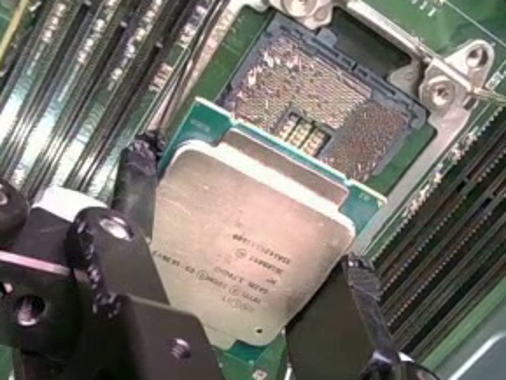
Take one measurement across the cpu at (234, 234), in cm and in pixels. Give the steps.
True size ≈ 4.2 cm
Opposite edges: (155, 191), (322, 282)
Apparent size = sqrt((322 - 155)^2 + (282 - 191)^2) = 190 px
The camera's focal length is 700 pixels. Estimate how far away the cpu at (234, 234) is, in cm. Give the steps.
Distance = focal length * true size / apparent size = 700 * 4.2 / 190 = 15.5 cm
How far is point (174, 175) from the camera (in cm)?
13.6
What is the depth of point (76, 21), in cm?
17.5
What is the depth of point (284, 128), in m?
0.191
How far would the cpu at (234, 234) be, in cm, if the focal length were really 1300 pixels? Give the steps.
Distance = focal length * true size / apparent size = 1300 * 4.2 / 190 = 28.7 cm
